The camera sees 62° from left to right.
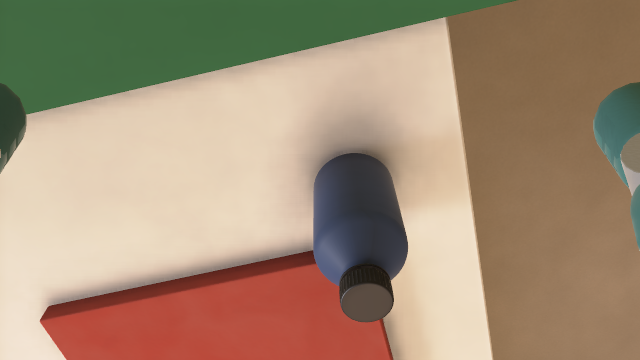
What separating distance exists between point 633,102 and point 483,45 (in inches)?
40.75

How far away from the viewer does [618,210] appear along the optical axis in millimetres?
1256

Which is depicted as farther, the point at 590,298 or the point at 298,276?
the point at 590,298

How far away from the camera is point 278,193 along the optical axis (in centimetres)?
38.3

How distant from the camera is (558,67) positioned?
108.2cm

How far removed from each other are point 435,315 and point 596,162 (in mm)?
924

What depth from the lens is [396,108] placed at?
35.1 centimetres

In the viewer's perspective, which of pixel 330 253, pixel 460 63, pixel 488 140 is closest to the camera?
pixel 330 253

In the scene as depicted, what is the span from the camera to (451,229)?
0.400m

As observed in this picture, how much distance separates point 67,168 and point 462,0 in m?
0.281

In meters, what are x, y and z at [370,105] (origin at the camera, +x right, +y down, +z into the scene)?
(0.033, -0.049, 0.350)

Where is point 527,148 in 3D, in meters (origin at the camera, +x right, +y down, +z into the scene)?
(0.454, -0.069, 1.173)

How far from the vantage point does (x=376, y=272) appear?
27.7 cm

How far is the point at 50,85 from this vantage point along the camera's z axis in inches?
12.83

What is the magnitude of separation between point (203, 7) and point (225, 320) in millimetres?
238

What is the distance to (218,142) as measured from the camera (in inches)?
14.27

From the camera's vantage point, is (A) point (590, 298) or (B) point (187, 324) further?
(A) point (590, 298)

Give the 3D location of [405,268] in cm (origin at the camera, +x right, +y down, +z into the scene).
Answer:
(6.7, 6.9, 41.8)

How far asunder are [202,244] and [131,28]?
0.168m

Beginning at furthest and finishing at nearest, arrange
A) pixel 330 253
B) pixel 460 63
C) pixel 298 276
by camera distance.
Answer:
pixel 460 63, pixel 298 276, pixel 330 253

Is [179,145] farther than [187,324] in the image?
No

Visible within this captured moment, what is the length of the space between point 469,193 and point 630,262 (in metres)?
1.175

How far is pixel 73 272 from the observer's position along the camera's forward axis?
41.7cm
